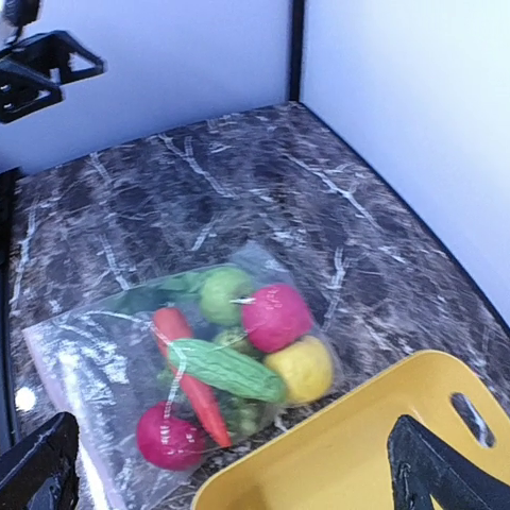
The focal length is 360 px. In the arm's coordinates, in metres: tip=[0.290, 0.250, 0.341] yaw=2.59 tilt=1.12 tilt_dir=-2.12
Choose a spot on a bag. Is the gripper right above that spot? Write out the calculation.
Bag: pixel (180, 362)
Where the gripper would land: (242, 485)
Error right in the picture ~ -0.061 m
Error up in the picture ~ 0.119 m
Picture right, in the arm's axes = (cos(yaw), sin(yaw)) = (cos(2.59), sin(2.59)) = (-0.852, 0.524)
Picture up, in the arm's axes = (-sin(yaw), cos(yaw)) = (-0.524, -0.852)
Move = error right * picture right + error up * picture up = -0.061 * (-0.852, 0.524) + 0.119 * (-0.524, -0.852) = (-0.010, -0.133) m
Goal = tip + move = (0.290, 0.250) + (-0.010, -0.133) = (0.280, 0.117) m
Distance to move = sqrt((-0.010)**2 + (-0.133)**2) = 0.133 m
Lined up (within 0.02 m)? 0.133 >= 0.02, so no
